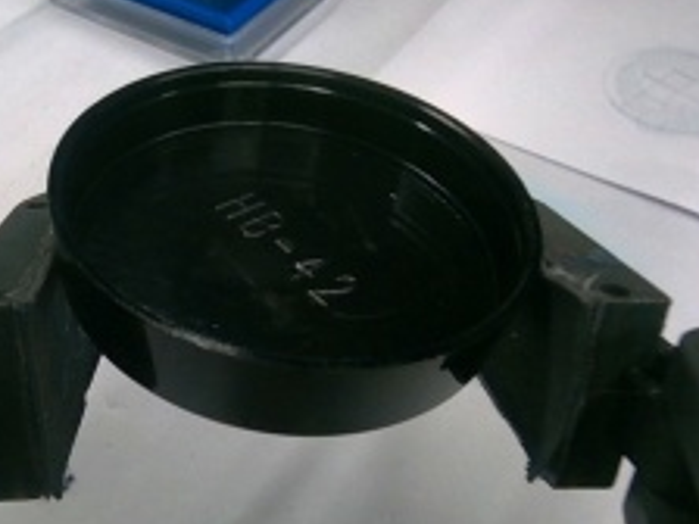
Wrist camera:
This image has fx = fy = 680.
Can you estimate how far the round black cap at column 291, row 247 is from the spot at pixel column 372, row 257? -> 1.3 centimeters.
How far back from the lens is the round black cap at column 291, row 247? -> 10.5 centimeters.
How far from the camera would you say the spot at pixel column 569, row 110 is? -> 21.1 centimeters.
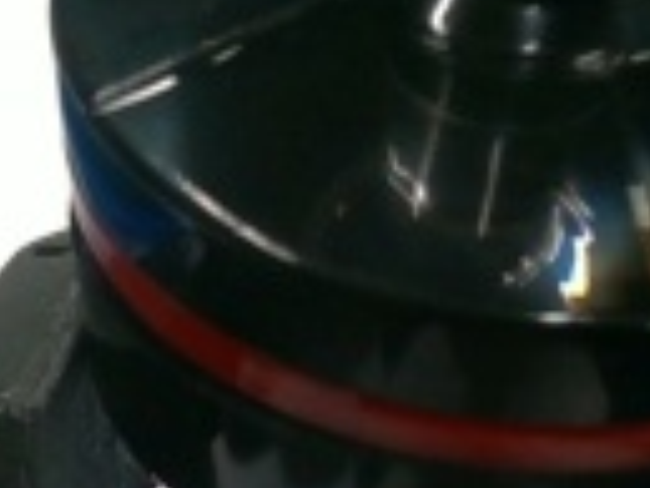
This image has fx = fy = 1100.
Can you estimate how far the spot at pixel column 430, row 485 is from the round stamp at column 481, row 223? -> 1.6 centimeters.
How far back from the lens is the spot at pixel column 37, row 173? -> 20.3 centimeters.
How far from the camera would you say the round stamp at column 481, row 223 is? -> 6.0 centimeters.
